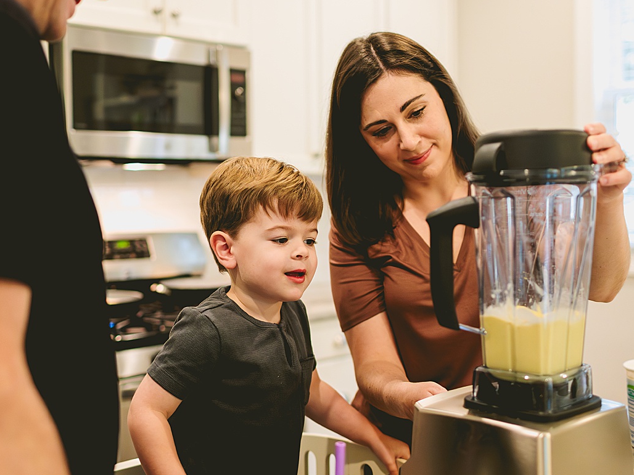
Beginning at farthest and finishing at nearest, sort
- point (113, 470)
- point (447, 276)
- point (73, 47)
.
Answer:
point (73, 47) → point (447, 276) → point (113, 470)

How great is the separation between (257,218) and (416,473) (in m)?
0.49

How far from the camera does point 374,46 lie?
4.65ft

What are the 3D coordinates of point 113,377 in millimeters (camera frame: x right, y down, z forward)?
(-194, 133, 642)

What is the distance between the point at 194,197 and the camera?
3111 millimetres

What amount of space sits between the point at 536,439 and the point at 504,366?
117 millimetres

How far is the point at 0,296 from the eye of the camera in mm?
476

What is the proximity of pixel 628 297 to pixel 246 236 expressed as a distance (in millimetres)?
2563

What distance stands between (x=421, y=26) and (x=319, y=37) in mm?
717

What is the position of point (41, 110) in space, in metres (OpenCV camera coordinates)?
(-0.21, -0.10, 0.52)

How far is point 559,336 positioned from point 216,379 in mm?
548

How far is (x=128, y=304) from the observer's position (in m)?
2.54

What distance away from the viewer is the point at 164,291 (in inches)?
112

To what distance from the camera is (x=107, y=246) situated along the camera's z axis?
9.17 feet

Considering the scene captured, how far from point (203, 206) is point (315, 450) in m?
0.54

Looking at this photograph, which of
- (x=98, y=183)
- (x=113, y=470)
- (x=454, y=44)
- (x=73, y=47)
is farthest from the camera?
(x=454, y=44)

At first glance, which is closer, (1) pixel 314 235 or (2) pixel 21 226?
(2) pixel 21 226

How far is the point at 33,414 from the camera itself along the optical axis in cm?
49

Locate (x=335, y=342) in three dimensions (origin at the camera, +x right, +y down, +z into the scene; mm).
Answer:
(81, 456, 2947)

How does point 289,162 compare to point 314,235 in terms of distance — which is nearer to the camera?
point 314,235

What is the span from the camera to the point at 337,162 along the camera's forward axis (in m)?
1.50

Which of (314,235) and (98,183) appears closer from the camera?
(314,235)

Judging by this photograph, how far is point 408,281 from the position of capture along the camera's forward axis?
141cm
